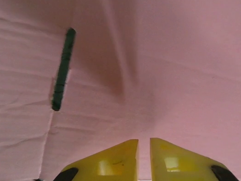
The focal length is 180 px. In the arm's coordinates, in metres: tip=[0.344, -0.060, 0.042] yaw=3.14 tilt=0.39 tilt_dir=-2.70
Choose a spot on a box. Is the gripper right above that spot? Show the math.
Box: at (190, 63)
Spot straight below the gripper: (129, 122)
Offset right in the image ≈ 0.044 m
Offset up in the image ≈ 0.036 m
Image right, in the arm's axes = (cos(yaw), sin(yaw)) = (cos(3.14), sin(3.14)) = (-1.000, 0.002)
Image up, in the arm's axes = (-sin(yaw), cos(yaw)) = (-0.002, -1.000)
Move = offset right · image right + offset up · image up = 0.044 · (-1.000, 0.002) + 0.036 · (-0.002, -1.000) = (-0.044, -0.036) m
New position = tip + move = (0.344, -0.060) + (-0.044, -0.036) = (0.300, -0.096) m
Length of the move = √((-0.044)² + (-0.036)²) = 0.057 m
Lined up (within 0.02 m)? 0.057 ≥ 0.02, so no
